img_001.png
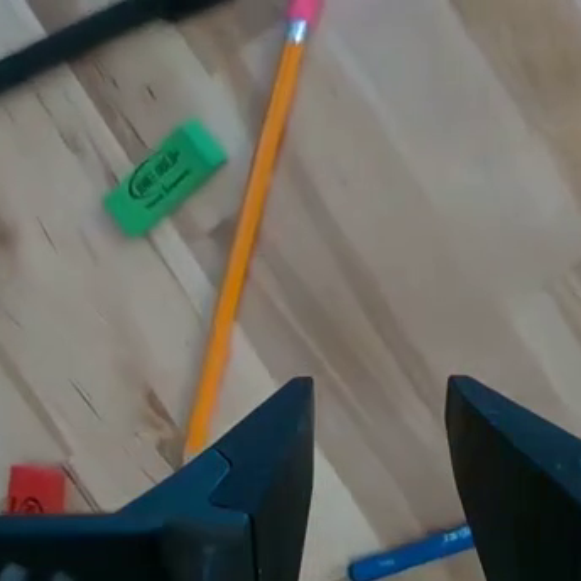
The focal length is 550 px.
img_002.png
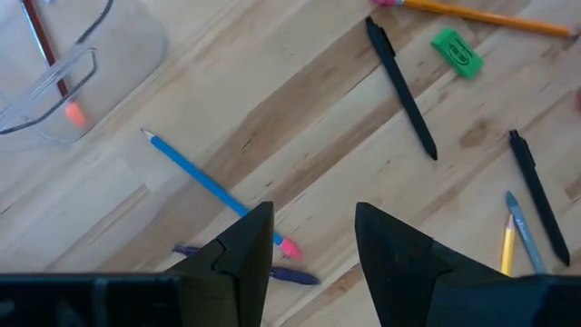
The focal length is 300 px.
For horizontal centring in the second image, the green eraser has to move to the left.
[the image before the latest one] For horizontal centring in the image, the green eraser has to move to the right.
